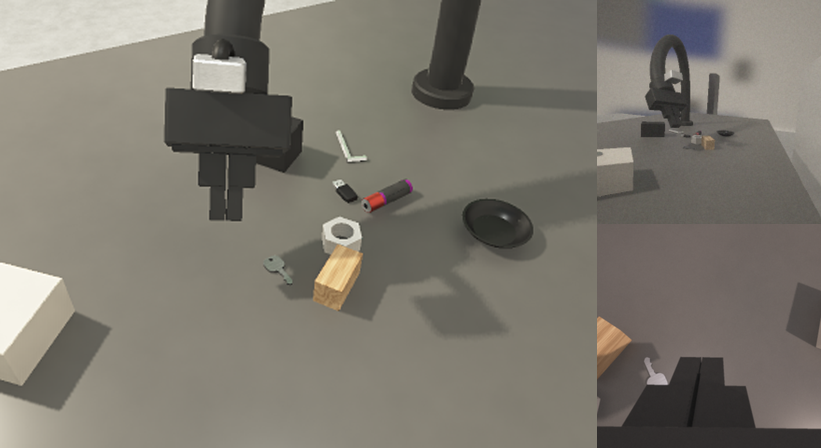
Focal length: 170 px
Euclidean distance the key near column 654, row 376 to pixel column 702, row 303 (inches) = 4.2
the key near column 654, row 376 depth from viewpoint (inches) = 7.4
distance to pixel column 742, row 319 minus distance to pixel column 781, row 407 (inches) = 1.4
pixel column 702, row 303 z distance from camera (inches) = 8.9
pixel column 820, row 354 z distance from camera (inches) = 8.2
spatial distance pixel column 820, row 354 to pixel column 781, row 407 (inches) = 3.4
